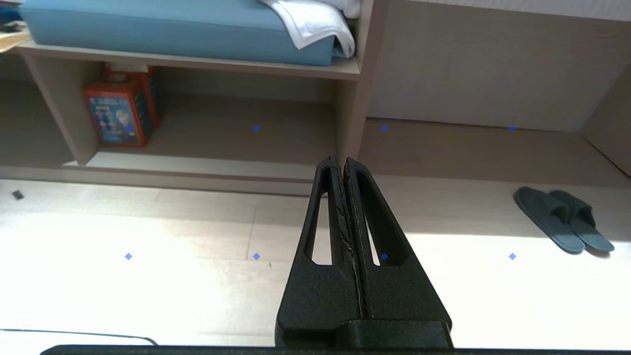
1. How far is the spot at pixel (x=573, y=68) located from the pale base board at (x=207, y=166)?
149.0 centimeters.
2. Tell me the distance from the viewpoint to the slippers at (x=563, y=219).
103.0 centimeters.
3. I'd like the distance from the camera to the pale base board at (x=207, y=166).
99.6 centimeters.
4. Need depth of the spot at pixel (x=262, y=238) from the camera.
90.5 centimeters.
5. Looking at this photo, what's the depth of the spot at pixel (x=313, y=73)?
77.7 centimeters.
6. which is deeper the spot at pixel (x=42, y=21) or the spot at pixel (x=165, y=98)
The spot at pixel (x=165, y=98).
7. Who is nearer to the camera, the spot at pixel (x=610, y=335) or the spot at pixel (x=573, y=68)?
The spot at pixel (x=610, y=335).
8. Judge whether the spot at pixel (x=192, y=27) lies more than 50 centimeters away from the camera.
Yes.
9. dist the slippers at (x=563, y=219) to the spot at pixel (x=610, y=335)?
36.2 centimeters.
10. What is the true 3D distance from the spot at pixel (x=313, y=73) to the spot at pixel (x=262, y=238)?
46.9 centimeters.
